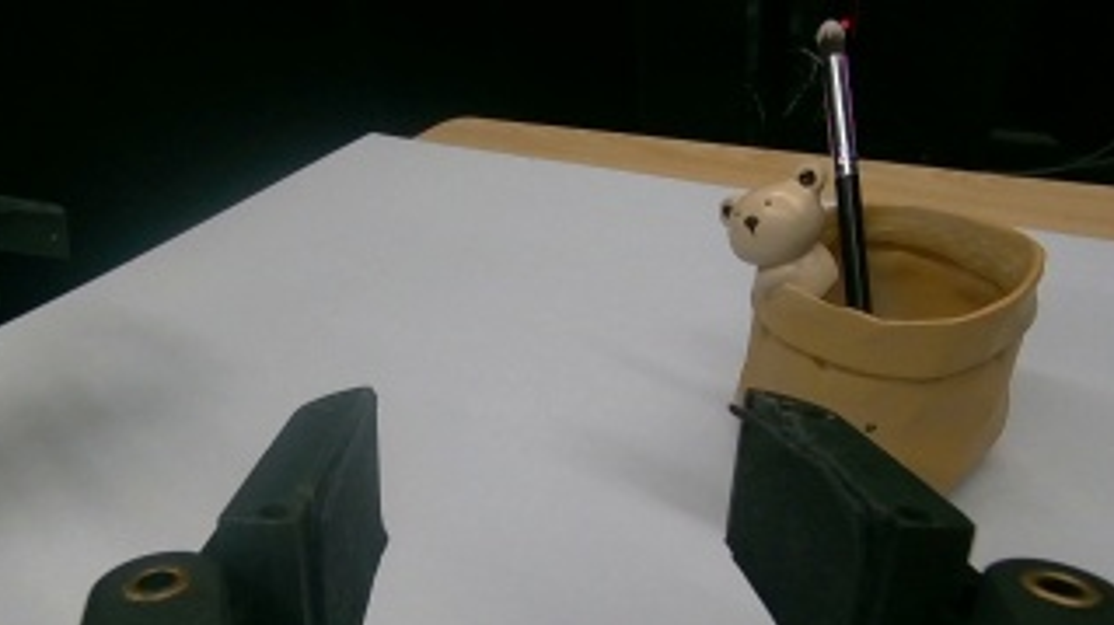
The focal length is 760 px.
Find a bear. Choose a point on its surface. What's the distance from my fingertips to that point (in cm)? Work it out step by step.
Where the fingertips would meet: at (551, 462), depth ≈ 11.2 cm
Bear: at (777, 214), depth ≈ 21.9 cm
Forward = object depth - fingertip depth = 21.9 - 11.2 = 10.7 cm
Right of the fingertips ≈ 7.4 cm
Down from the fingertips ≈ -6.6 cm
Straight-line distance = sqrt(forward^2 + right^2 + down^2) = sqrt(10.7^2 + 7.4^2 + (-6.6)^2) = 14.6 cm
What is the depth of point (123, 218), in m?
0.818
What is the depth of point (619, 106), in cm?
147.8
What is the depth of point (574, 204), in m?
0.487
